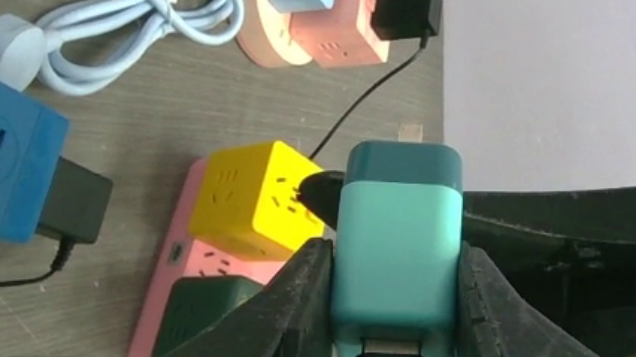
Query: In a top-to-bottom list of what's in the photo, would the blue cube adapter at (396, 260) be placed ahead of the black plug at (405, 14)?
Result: no
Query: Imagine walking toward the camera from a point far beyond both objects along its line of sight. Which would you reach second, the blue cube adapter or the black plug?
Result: the blue cube adapter
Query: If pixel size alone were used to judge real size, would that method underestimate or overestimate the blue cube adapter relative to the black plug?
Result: overestimate
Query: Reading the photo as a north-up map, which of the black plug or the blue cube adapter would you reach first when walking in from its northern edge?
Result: the black plug
